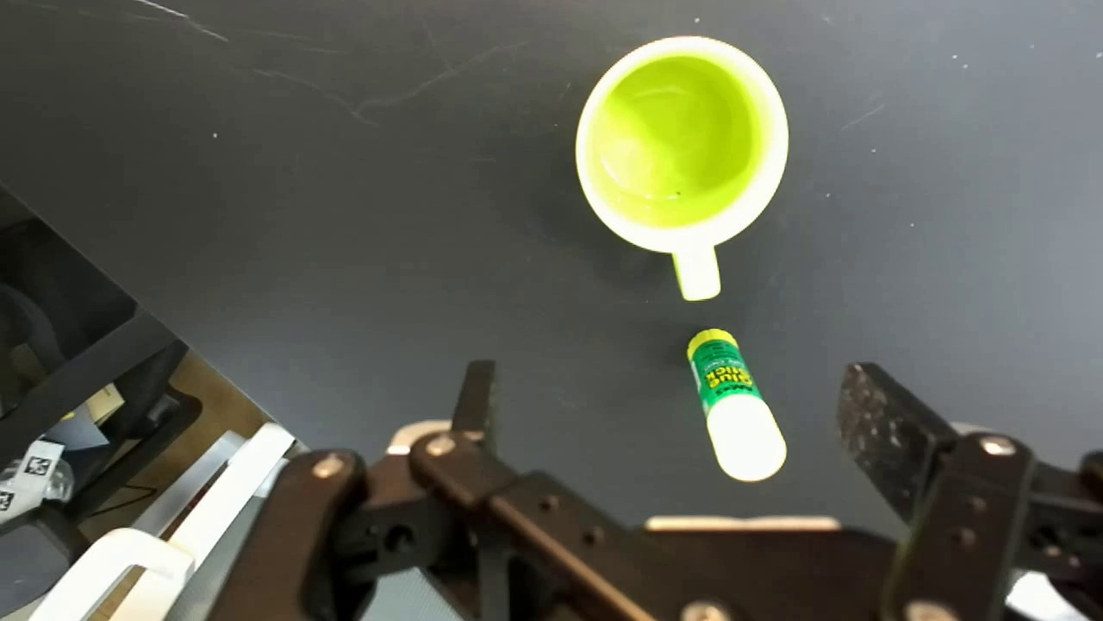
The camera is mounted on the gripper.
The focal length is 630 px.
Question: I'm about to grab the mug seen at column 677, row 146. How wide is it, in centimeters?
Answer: 8.6 centimeters

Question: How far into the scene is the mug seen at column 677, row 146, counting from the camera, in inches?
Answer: 13.5 inches

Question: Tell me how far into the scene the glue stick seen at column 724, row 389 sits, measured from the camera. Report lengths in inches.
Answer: 12.5 inches

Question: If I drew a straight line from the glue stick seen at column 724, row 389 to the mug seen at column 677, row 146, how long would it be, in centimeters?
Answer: 13.3 centimeters

